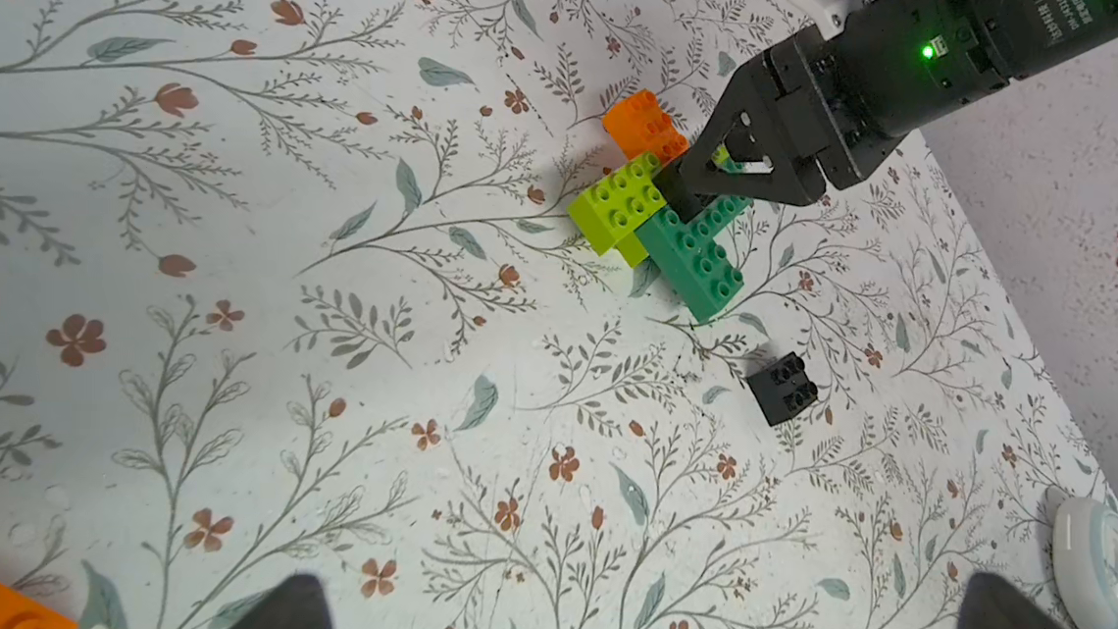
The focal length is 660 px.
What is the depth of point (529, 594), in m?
0.285
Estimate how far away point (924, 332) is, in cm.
56.1
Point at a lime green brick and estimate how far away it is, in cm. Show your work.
Pixel: (624, 200)
Opposite edges: (582, 231), (652, 179)
Size in the image = sqrt((652 - 582)^2 + (231 - 179)^2) = 87 px
Real size ≈ 5.1 cm
Depth = focal length * real size / size in the image = 660 * 5.1 / 87 = 38.7 cm
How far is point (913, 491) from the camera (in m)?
0.462
